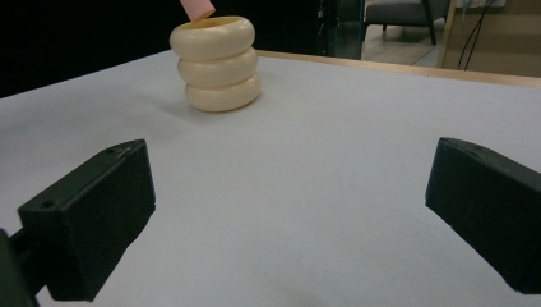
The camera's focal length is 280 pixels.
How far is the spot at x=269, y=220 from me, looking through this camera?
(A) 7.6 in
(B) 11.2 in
A
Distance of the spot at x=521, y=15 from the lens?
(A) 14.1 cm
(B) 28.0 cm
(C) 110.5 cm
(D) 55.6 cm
C
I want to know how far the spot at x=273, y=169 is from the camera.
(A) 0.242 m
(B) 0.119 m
A
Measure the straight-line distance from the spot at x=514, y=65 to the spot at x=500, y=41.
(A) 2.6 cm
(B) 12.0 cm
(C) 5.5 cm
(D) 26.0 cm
B
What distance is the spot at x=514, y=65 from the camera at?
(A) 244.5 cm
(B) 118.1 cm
B
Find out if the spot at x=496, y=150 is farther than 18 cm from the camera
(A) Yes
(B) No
A
